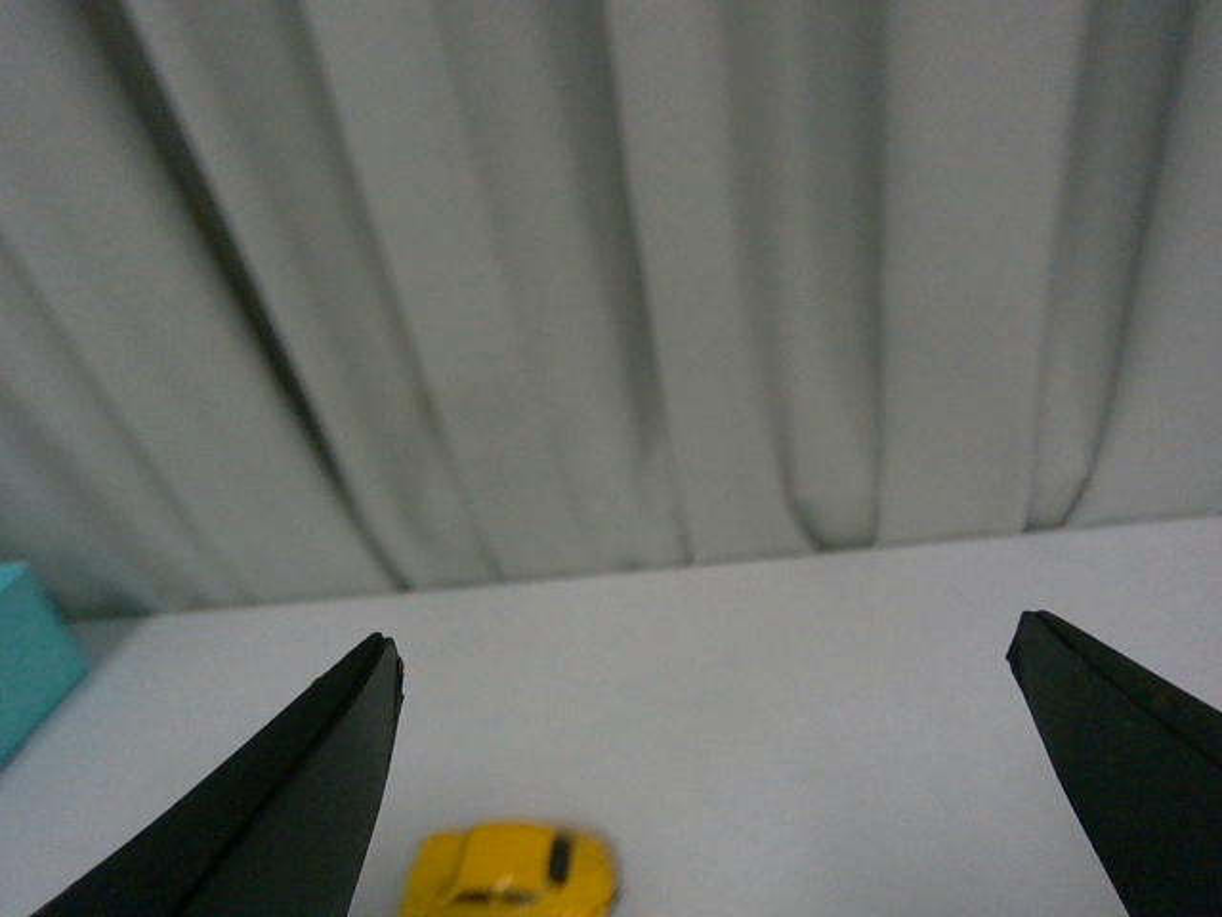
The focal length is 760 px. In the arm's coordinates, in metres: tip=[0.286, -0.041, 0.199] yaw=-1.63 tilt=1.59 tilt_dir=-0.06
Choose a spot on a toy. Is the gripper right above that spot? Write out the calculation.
Toy: at (512, 874)
Where the gripper would land: below the image
Offset right in the image ≈ -0.105 m
Offset up in the image ≈ 0.134 m
Image right, in the arm's axes = (cos(yaw), sin(yaw)) = (cos(-1.63), sin(-1.63)) = (-0.059, -0.998)
Image up, in the arm's axes = (-sin(yaw), cos(yaw)) = (0.998, -0.059)
Move = offset right × image right + offset up × image up = -0.105 × (-0.059, -0.998) + 0.134 × (0.998, -0.059) = (0.140, 0.097) m
Goal = tip + move = (0.286, -0.041) + (0.140, 0.097) = (0.426, 0.056) m
Length of the move = √(0.140² + 0.097²) = 0.170 m
Lined up (within 0.02 m)? 0.170 ≥ 0.02, so no
